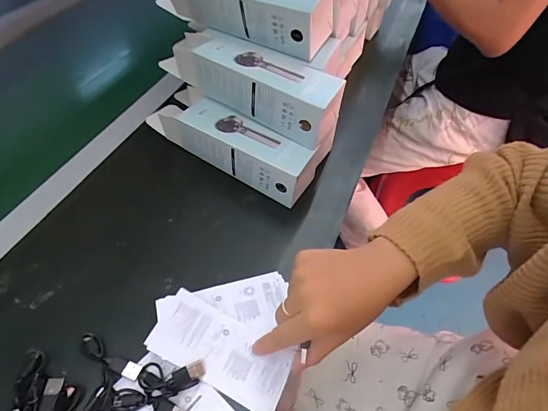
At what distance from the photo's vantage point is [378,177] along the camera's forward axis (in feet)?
3.283

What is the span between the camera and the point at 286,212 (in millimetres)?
424

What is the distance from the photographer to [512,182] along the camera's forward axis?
34.6 centimetres

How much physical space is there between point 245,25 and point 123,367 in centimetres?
36.7

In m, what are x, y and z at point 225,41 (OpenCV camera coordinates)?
(-0.060, -0.203, 0.445)

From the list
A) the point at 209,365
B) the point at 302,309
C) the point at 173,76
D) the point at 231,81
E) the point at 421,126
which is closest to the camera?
the point at 302,309

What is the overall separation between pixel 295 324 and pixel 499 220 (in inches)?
8.74

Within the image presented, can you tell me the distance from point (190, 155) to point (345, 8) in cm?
26.0

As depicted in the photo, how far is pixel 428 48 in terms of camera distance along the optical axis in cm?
99.0

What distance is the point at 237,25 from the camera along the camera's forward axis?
41.3 cm

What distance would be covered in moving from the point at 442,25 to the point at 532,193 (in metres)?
0.755

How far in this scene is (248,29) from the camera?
40.8cm

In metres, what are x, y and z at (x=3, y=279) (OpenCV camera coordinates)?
(-0.262, 0.072, 0.348)

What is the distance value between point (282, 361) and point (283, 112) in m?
0.246

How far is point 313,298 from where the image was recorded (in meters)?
0.275

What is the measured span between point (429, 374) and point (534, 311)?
169 millimetres

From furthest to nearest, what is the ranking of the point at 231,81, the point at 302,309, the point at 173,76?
the point at 173,76 → the point at 231,81 → the point at 302,309

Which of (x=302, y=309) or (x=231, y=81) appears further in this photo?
(x=231, y=81)

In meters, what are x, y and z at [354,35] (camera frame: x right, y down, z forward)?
(0.130, -0.275, 0.581)

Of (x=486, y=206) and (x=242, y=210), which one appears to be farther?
(x=242, y=210)

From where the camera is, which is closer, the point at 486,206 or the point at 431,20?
the point at 486,206

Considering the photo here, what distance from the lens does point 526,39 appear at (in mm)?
641

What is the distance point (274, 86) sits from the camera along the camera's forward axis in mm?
365
